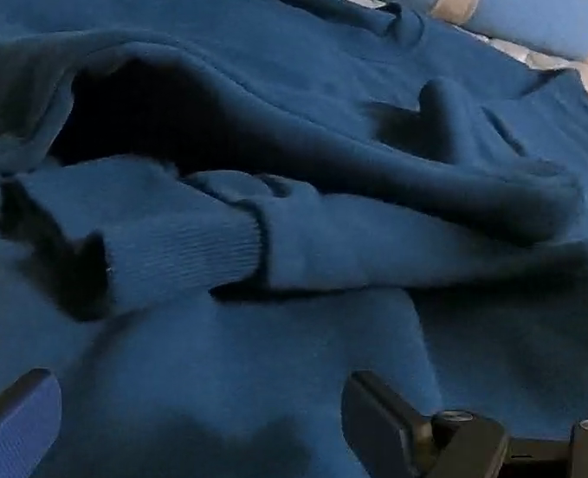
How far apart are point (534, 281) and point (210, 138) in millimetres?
168

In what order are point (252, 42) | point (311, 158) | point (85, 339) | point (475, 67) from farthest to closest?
1. point (475, 67)
2. point (252, 42)
3. point (311, 158)
4. point (85, 339)

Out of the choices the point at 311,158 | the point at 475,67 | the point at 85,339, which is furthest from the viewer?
the point at 475,67

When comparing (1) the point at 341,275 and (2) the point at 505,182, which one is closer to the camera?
(1) the point at 341,275

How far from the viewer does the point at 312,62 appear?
1.352 ft

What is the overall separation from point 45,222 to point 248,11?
27.2 centimetres

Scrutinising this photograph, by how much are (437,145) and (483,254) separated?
84 millimetres

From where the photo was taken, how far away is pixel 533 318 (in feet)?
0.916

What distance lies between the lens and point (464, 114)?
353 millimetres

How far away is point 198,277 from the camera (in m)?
0.210

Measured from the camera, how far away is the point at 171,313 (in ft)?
0.684

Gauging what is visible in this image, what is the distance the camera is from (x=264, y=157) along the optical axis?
248 millimetres

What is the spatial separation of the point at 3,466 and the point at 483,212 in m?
0.230

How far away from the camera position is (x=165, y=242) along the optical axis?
0.200m

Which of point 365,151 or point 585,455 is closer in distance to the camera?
point 585,455

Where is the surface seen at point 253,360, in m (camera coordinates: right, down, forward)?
(-0.013, 0.040, 0.208)

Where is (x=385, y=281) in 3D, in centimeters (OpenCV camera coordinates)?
(3.6, 1.6, 24.8)

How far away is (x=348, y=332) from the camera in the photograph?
0.748 ft

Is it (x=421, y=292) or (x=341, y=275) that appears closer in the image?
(x=341, y=275)

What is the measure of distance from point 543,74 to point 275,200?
1.430ft

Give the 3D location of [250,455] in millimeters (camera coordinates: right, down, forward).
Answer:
(-11, 62, 179)

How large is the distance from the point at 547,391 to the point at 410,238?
0.086 meters

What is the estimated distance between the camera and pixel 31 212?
0.219 meters
